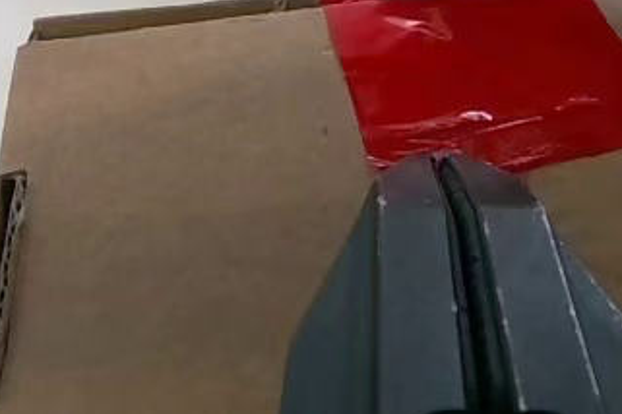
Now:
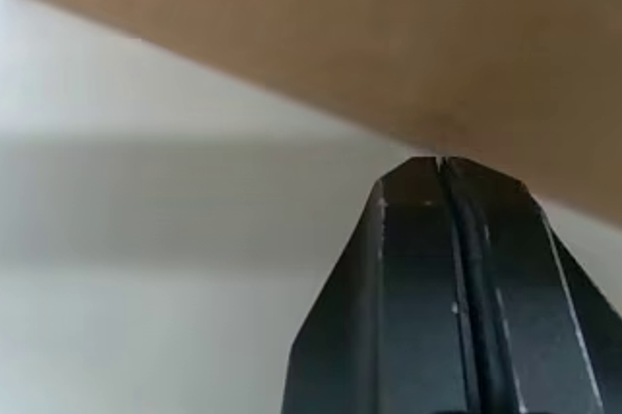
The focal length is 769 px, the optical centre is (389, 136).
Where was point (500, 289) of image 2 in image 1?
on the gripper
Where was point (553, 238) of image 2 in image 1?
on the gripper
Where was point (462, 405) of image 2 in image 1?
on the gripper
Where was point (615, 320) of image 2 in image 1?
on the gripper
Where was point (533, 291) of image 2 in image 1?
on the gripper
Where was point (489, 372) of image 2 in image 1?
on the gripper
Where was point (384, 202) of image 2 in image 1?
on the gripper
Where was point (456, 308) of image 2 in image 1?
on the gripper
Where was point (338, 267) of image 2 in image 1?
on the gripper
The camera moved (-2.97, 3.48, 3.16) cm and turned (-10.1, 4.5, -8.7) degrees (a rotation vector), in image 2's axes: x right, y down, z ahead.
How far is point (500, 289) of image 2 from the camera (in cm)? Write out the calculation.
Match in image 1: it moves with the camera, so can't triangulate
Estimated depth: about 6.6 cm
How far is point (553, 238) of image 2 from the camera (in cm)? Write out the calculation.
Match in image 1: it moves with the camera, so can't triangulate
Estimated depth: about 7.2 cm
